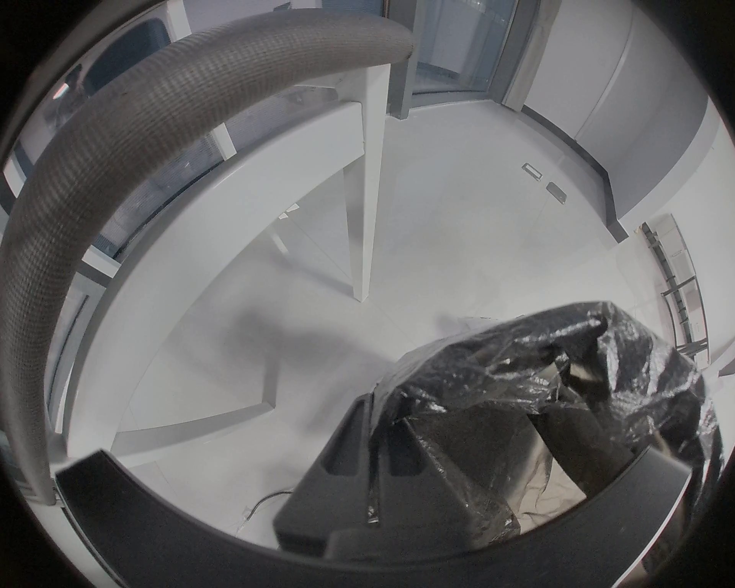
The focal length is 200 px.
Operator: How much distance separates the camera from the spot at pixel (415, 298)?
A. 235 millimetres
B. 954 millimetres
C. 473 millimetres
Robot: C
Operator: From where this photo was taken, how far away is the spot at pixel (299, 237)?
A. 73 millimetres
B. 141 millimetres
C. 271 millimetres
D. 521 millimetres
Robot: D
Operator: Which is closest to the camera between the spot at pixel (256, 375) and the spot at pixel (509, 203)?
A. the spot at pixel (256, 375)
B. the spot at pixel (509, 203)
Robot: A
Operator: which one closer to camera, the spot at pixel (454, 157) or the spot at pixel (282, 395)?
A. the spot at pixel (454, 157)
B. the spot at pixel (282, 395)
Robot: B
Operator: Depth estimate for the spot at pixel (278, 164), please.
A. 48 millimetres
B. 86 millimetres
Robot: B
